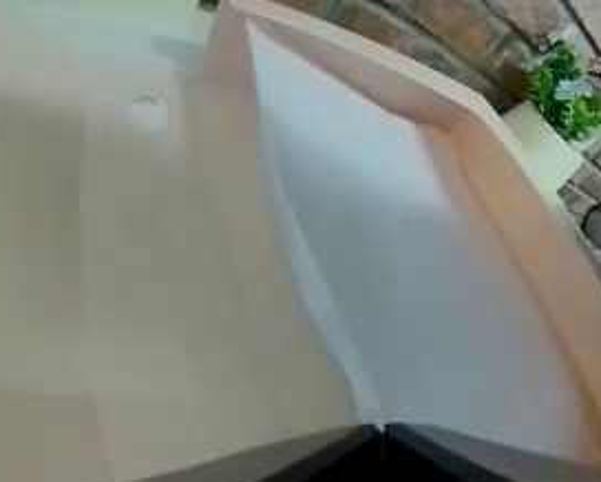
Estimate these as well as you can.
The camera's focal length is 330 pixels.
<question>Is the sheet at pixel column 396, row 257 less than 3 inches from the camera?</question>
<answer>No</answer>
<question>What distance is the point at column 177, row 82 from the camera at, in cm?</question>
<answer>17.5</answer>
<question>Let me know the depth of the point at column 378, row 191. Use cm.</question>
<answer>15.6</answer>
